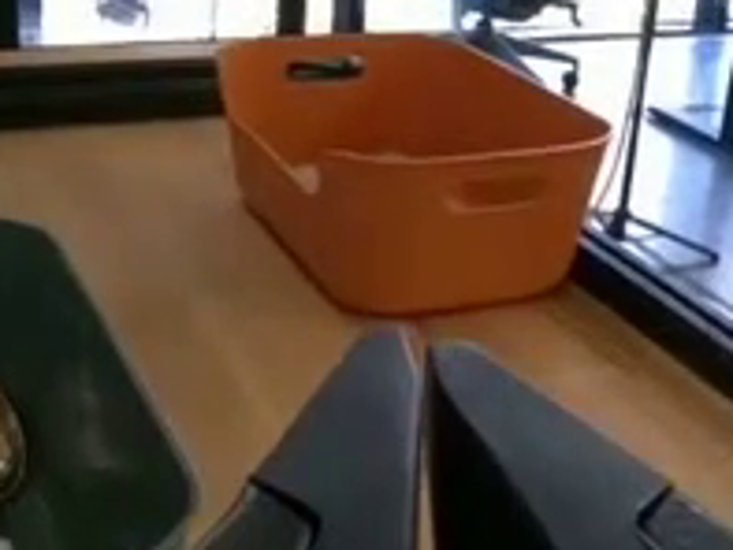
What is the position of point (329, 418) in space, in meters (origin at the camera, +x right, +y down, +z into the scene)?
(-0.003, 0.010, 0.086)

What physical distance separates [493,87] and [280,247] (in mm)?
146

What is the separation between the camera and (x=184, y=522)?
26.6 cm

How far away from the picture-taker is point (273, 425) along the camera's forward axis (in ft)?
1.481

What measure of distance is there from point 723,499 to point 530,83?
10.07 inches

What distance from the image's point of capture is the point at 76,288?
37.1 cm

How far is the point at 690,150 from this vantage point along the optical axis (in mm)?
3451

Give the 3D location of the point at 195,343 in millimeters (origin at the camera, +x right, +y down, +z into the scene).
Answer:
(-71, 28, 503)

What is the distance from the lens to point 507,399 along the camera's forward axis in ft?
0.295

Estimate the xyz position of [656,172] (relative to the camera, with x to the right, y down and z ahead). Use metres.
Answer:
(0.780, -0.280, 3.272)

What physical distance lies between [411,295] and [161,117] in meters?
0.308

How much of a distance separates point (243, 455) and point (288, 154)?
272mm

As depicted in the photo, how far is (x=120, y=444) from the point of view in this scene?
33.3cm

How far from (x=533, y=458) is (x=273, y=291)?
0.479m

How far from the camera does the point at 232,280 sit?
561 mm

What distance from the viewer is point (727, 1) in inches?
162.00

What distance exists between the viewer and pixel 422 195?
0.500 m
